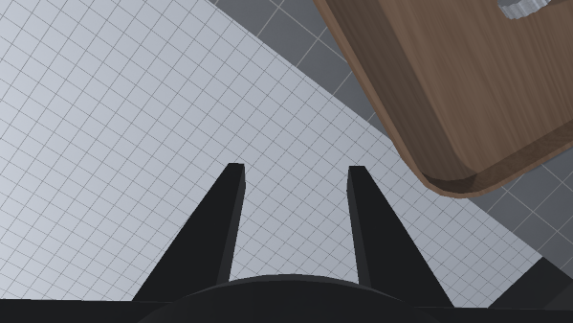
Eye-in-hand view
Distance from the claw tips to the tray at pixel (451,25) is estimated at 15.7 cm.
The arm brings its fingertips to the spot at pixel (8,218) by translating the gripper 17.4 cm to the left, 9.9 cm down and 8.5 cm forward.
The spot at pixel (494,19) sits 17.4 cm from the gripper's fingertips.
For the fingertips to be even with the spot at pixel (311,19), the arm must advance 12.6 cm.
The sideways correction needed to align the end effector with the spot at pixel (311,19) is 0.6 cm to the right.
